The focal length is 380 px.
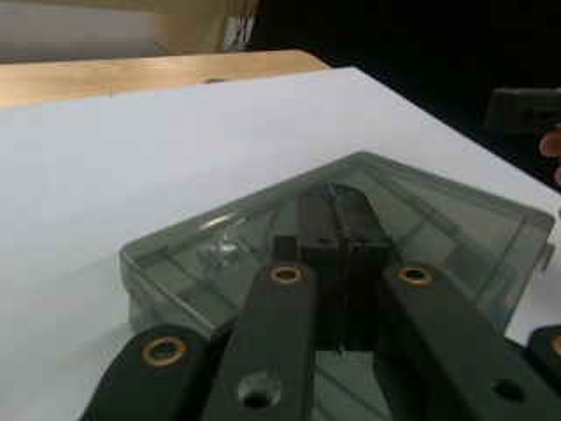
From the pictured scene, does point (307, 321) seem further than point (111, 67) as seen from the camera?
No

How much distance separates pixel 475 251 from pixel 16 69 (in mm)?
413

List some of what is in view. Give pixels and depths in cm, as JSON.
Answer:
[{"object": "box lid", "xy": [432, 214], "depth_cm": 26.9}]

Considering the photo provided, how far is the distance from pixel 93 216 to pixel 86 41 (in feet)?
6.568

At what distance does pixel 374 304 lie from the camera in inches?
3.25

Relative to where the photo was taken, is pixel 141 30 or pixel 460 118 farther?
pixel 141 30

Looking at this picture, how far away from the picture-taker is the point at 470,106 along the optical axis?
3.283 ft

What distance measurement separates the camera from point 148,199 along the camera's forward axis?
25.0 cm

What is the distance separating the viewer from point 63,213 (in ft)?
0.726

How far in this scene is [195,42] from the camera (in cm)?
188.1

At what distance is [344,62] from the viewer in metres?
1.244

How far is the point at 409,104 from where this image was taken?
53.9 centimetres

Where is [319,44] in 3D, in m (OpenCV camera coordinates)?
(0.136, -0.568, 1.299)

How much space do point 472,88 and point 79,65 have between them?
0.946 metres

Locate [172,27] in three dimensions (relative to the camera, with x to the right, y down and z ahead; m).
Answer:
(-0.552, -0.941, 1.957)

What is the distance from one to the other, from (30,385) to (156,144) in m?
0.187

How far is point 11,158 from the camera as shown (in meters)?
0.240

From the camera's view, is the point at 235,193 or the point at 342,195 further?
the point at 235,193
